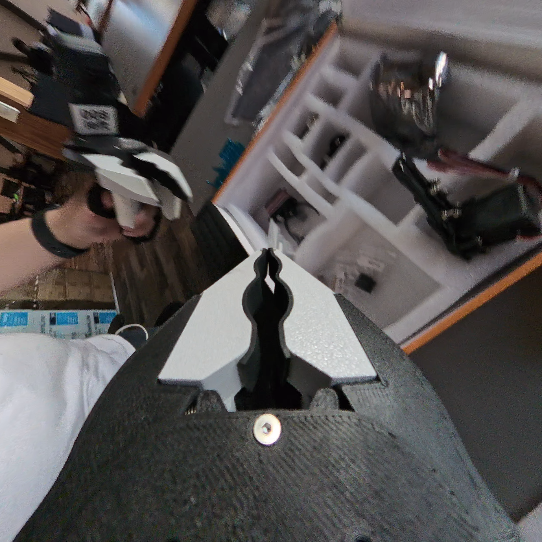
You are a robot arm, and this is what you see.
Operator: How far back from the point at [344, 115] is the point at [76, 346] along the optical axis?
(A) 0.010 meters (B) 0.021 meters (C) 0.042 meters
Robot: C
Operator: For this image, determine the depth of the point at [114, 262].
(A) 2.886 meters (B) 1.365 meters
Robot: A
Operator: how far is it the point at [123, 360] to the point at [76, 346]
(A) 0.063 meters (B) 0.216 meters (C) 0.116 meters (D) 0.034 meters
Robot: A
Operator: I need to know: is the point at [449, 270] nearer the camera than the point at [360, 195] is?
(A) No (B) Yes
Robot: B
